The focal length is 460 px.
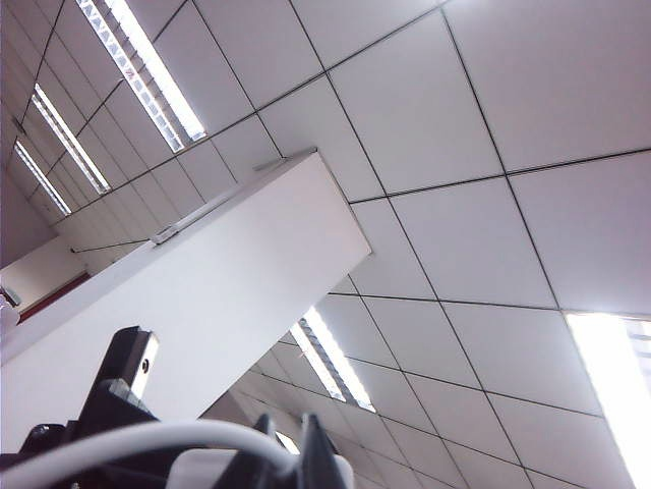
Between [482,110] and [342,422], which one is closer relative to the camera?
[482,110]

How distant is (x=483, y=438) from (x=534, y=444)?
0.313m

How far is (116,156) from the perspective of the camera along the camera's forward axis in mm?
3536

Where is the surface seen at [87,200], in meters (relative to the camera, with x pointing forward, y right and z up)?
(4.493, -2.352, 0.413)

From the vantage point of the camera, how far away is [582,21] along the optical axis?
1158 mm

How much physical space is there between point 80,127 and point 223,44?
7.113 ft

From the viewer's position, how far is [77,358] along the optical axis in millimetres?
1431

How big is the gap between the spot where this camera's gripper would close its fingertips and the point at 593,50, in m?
1.378

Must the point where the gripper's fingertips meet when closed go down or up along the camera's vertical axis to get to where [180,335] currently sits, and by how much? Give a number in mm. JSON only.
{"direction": "down", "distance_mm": 289}

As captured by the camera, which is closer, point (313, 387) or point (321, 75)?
point (321, 75)

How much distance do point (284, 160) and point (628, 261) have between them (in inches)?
58.41

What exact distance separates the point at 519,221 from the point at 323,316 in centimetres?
157.3

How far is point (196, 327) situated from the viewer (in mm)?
1670

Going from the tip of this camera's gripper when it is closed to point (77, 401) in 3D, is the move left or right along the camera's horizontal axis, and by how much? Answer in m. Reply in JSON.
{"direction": "left", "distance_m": 0.768}

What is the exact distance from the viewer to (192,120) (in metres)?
2.606

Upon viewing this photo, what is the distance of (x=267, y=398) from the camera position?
4.555 metres

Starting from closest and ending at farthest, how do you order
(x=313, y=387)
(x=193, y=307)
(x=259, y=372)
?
1. (x=193, y=307)
2. (x=313, y=387)
3. (x=259, y=372)

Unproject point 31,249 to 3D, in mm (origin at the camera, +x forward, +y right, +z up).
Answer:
(5297, -3424, -70)

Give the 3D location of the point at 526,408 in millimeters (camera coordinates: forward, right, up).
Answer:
(2155, 903, -764)

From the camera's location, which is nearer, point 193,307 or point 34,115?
point 193,307

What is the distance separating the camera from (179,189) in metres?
3.184

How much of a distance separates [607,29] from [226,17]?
146.0 cm

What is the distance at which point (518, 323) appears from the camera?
6.192ft

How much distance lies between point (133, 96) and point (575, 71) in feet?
8.206

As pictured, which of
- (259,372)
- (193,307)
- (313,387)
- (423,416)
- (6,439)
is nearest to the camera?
(6,439)

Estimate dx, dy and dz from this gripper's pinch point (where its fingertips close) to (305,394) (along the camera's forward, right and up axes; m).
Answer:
(3.730, -0.204, -1.215)

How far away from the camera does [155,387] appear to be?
1.569 meters
